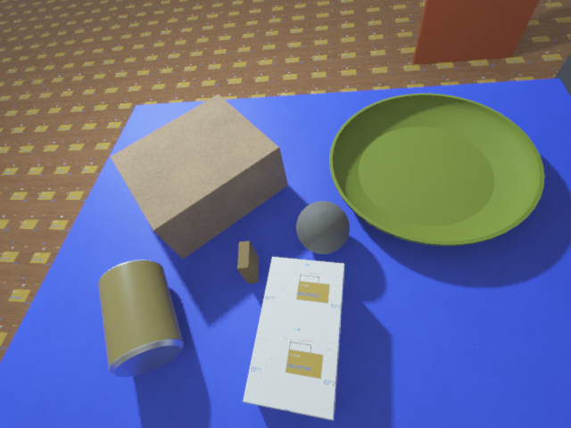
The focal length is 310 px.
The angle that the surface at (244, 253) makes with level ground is 1°.
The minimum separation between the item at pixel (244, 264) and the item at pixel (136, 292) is 0.087 m.
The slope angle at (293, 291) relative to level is 0°.
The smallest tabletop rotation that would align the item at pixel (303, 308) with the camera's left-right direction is 80°.
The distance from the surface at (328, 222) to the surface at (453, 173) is 0.216 m.
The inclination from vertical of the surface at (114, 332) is 71°.
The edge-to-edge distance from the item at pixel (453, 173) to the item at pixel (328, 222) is 0.012 m.
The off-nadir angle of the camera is 33°.
